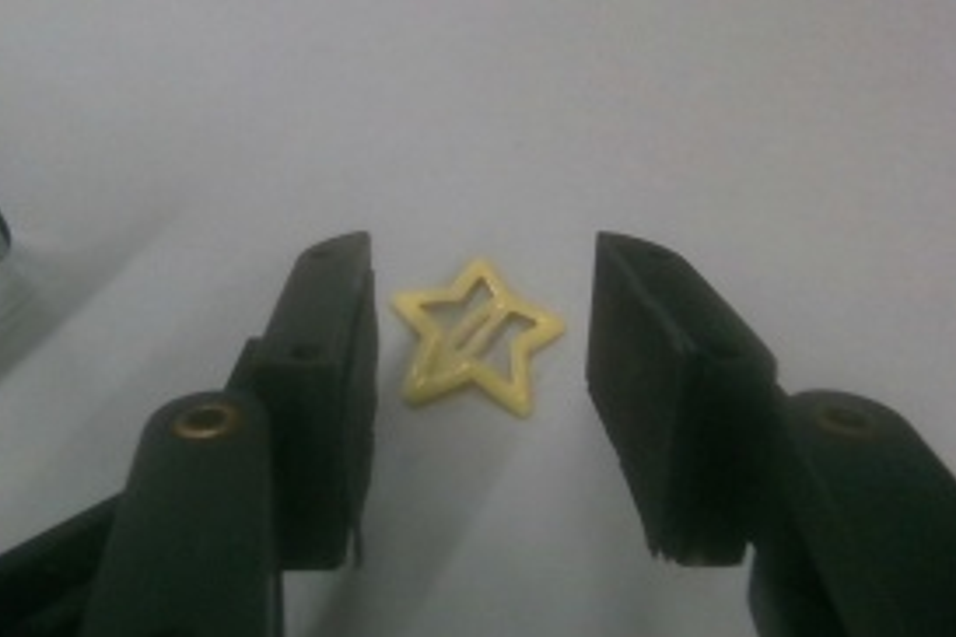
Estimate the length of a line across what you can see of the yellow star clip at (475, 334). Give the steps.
Actual size ~ 2.5 cm
Endpoints: (412, 328), (551, 342)
Size in pixels = sqrt((551 - 412)**2 + (342 - 328)**2) = 140 px
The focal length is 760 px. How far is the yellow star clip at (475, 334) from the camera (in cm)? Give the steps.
Distance from the camera = focal length * actual size / size in pixels = 760 * 2.5 / 140 = 13.6 cm
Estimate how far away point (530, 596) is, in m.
0.11
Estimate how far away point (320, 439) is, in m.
0.07
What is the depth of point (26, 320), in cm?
12.9
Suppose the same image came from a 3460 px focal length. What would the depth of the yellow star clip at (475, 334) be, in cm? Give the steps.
Distance from the camera = focal length * actual size / size in pixels = 3460 * 2.5 / 140 = 61.8 cm
